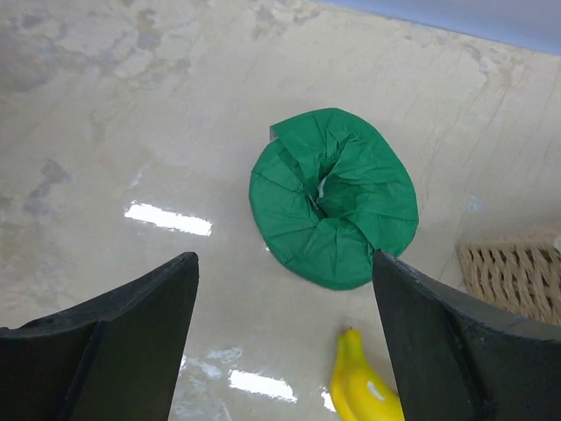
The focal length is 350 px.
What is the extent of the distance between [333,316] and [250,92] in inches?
9.34

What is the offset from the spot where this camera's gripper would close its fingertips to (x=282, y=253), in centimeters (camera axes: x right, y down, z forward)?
(-0.2, 0.7, 7.5)

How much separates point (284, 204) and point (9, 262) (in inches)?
11.41

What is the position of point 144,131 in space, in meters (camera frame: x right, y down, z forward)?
(-0.145, -0.086, 0.346)

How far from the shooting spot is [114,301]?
9.0 cm

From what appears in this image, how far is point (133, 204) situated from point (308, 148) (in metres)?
0.203

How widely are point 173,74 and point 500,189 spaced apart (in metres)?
0.352

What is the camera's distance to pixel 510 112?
35.4 cm

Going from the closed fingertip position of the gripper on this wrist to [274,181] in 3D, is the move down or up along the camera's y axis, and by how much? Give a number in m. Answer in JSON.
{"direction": "up", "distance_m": 0.040}

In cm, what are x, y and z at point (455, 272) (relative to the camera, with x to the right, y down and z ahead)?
(16.3, 5.5, 33.2)

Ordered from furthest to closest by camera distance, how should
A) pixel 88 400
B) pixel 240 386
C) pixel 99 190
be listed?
pixel 99 190 > pixel 240 386 > pixel 88 400

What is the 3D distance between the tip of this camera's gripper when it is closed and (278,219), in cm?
7.8

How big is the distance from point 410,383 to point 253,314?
0.237 metres

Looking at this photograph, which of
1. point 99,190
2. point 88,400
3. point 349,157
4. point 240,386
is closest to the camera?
point 88,400

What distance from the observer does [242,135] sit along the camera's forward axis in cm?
34.7

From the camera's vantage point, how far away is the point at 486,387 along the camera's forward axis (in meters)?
0.063

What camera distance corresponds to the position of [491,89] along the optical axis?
357mm

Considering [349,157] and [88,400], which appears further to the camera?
[349,157]

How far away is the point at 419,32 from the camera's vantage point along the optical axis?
1.194ft

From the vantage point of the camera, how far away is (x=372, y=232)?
21.8 centimetres

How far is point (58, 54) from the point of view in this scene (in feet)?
1.167

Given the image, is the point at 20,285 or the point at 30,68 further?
the point at 30,68

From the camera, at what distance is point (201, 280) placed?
329 millimetres

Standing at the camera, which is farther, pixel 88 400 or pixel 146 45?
pixel 146 45

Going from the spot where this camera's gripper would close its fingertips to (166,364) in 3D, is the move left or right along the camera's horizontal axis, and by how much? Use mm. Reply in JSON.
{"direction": "left", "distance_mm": 37}

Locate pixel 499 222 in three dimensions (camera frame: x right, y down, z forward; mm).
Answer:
(210, 6, 339)

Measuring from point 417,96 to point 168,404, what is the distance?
0.352m
